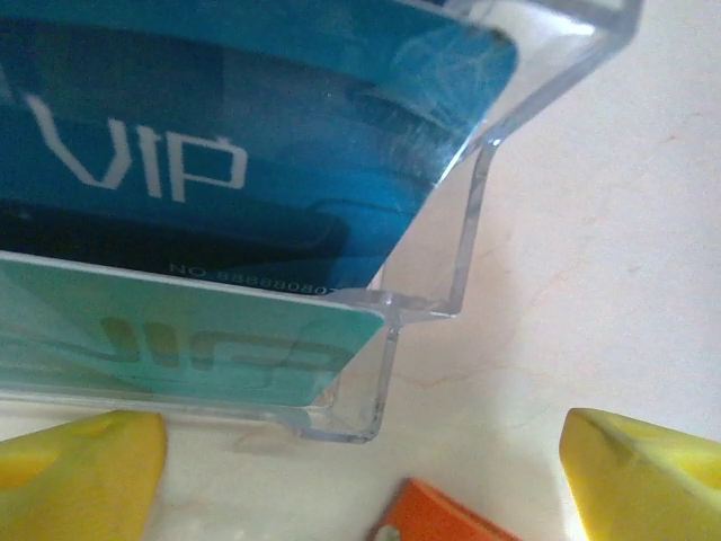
* **in-plane offset from the gripper axis to the orange cap:** right: 14 mm, down: 23 mm
* **distance camera to the orange cap:** 101 mm
